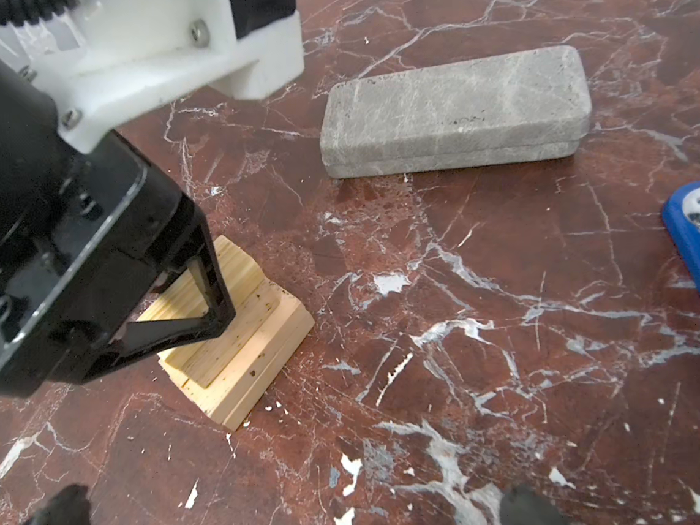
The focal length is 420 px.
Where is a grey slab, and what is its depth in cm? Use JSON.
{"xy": [503, 108], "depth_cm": 24.9}
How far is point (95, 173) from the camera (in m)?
0.114
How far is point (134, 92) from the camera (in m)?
0.119
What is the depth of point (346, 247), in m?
0.276
